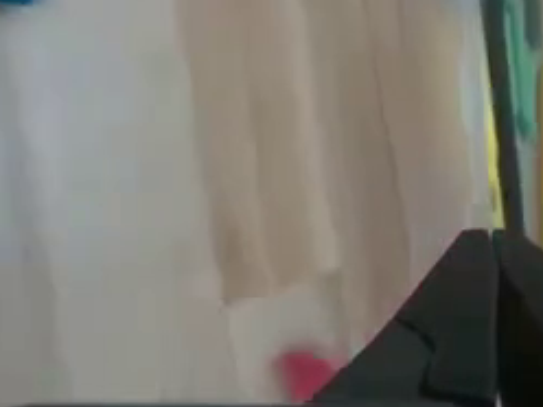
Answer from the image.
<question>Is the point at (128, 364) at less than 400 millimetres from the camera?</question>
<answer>yes</answer>
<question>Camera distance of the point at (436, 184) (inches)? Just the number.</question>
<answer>10.0</answer>
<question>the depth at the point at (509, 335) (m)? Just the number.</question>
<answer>0.083</answer>
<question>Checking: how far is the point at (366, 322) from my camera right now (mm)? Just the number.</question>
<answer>225</answer>
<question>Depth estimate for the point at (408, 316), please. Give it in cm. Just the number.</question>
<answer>7.6</answer>
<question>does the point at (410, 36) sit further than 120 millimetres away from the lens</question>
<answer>yes</answer>
